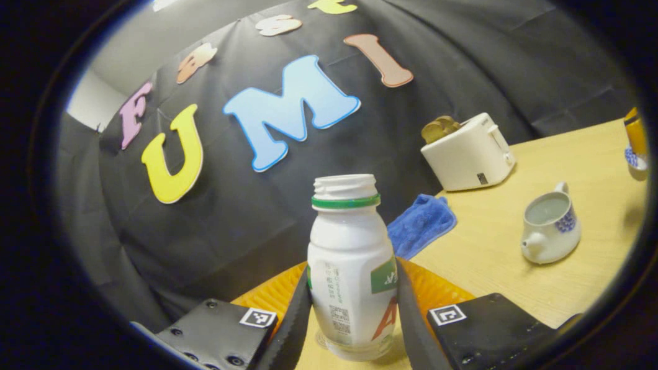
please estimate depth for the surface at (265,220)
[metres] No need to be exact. 0.53 metres.
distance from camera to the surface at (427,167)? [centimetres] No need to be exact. 54 centimetres.
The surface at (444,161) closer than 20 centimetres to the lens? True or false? False.
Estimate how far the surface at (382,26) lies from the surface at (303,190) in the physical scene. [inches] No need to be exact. 34 inches.
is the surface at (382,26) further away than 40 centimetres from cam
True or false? True.
